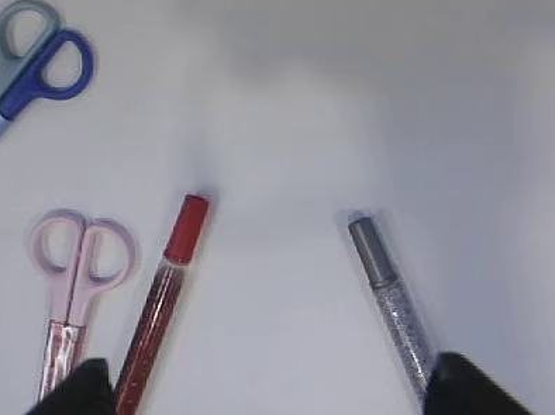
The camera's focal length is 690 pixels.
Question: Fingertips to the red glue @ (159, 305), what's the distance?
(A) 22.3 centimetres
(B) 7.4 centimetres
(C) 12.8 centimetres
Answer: A

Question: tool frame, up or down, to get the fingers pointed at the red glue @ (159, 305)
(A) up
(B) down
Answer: B

